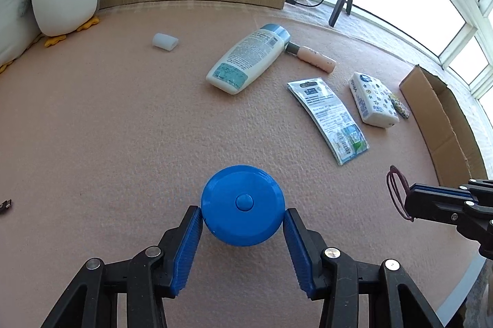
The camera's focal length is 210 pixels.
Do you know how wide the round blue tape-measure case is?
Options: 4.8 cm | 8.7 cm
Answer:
4.8 cm
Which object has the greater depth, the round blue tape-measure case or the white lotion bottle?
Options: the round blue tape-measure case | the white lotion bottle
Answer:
the white lotion bottle
